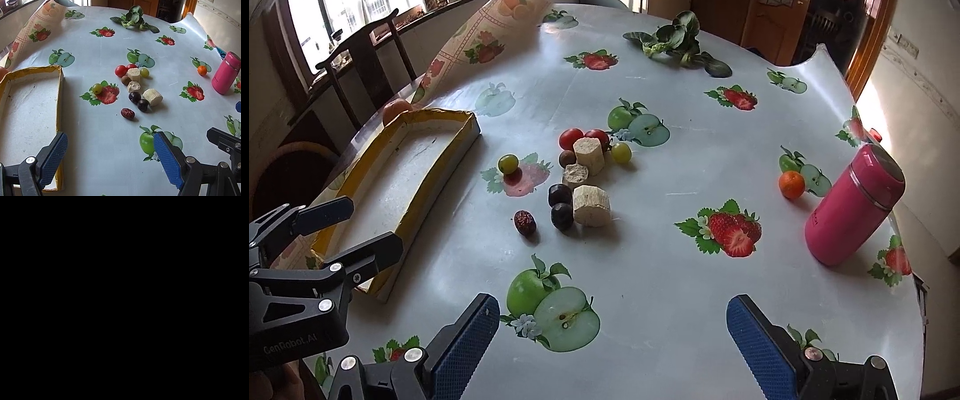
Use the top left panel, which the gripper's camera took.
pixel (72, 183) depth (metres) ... 0.180
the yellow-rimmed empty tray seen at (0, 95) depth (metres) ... 0.234
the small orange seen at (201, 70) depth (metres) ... 0.373
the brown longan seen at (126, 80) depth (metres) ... 0.325
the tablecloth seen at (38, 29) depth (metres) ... 0.397
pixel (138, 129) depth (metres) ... 0.259
